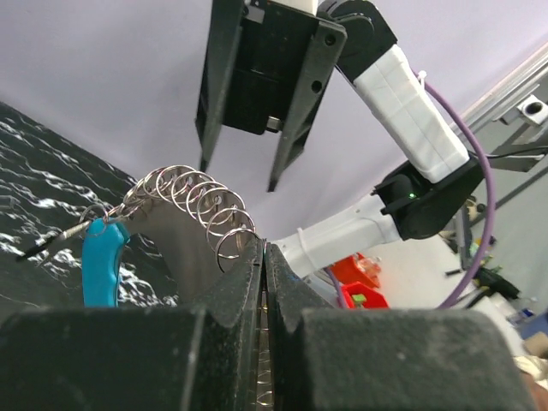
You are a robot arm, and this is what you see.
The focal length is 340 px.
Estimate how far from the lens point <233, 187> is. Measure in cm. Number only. 76.5
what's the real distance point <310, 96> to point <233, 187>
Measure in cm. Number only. 53.6
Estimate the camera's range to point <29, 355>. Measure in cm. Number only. 3.0
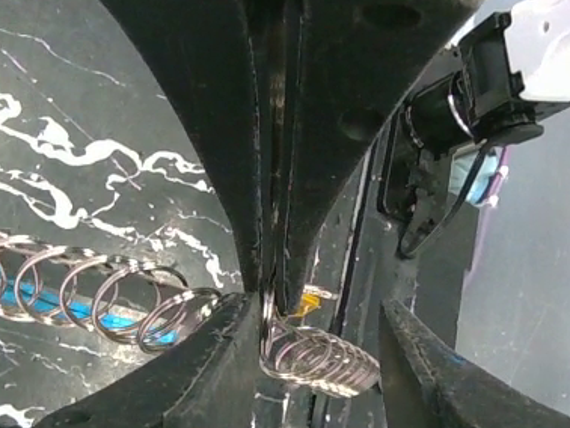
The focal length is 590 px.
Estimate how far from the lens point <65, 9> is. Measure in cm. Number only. 39.7
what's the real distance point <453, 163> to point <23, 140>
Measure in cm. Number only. 35.7
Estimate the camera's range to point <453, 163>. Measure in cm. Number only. 53.9
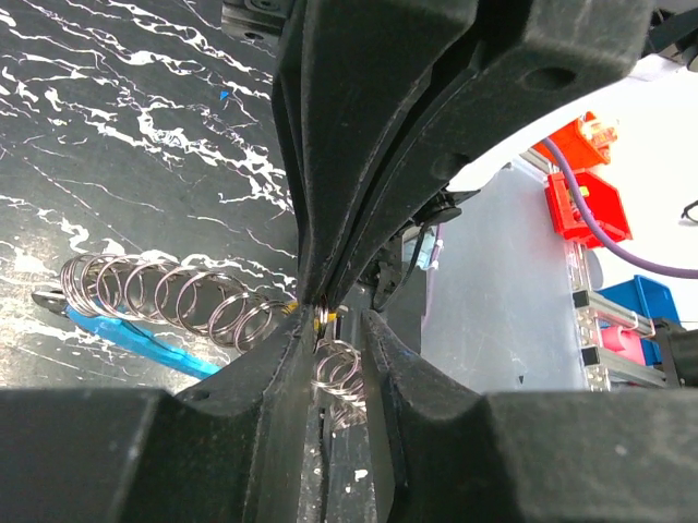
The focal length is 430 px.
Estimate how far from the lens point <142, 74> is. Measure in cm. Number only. 43.6
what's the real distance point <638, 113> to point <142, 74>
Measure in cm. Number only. 287.5
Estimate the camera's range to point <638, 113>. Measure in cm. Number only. 245.1
